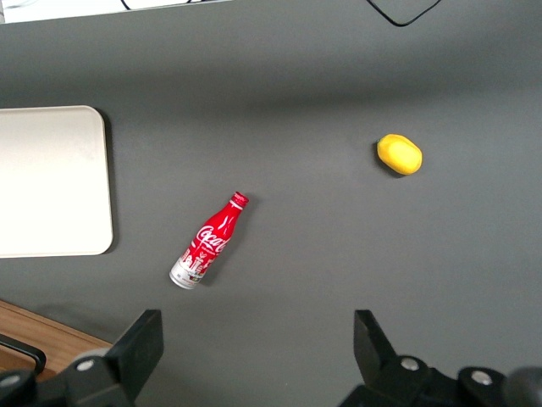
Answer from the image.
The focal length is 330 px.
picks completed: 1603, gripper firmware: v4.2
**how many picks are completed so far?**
1603 picks

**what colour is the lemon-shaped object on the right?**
It's yellow.

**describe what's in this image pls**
A grey surface with a Coca-Cola bottle lying on it, a yellow lemon-like object, a pale rounded tray or board at the left, part of a wooden item with a black handle, and dark gripper parts along the bottom edge.

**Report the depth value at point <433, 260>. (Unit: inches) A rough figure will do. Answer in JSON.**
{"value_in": 23}

